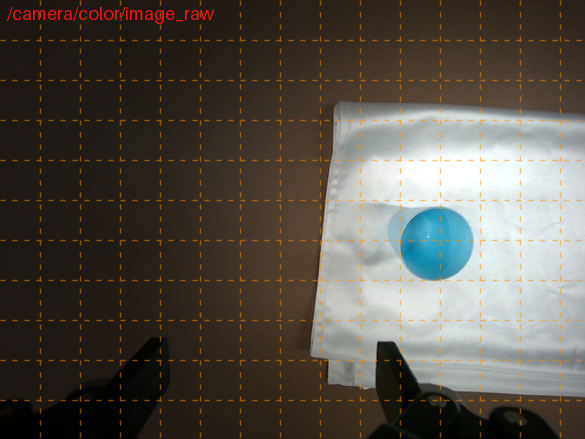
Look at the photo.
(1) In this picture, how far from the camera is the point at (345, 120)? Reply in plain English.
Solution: Looks like 0.390 meters.
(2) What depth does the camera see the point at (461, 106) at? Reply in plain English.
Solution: Roughly 0.406 meters from the viewpoint.
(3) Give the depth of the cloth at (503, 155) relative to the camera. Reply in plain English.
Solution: Close to 0.421 meters.
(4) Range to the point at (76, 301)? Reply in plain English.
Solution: The camera is 0.444 meters from the point at (76, 301).
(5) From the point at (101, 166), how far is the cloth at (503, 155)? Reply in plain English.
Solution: Somewhere around 0.483 meters.
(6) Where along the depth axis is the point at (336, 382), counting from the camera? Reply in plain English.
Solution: Somewhere near 0.460 meters.
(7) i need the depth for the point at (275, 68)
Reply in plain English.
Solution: It's 0.412 meters away.
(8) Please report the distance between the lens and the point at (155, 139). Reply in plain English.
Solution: 0.420 meters, roughly.
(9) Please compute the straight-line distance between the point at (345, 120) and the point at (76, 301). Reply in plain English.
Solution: Around 0.398 meters, point to point.
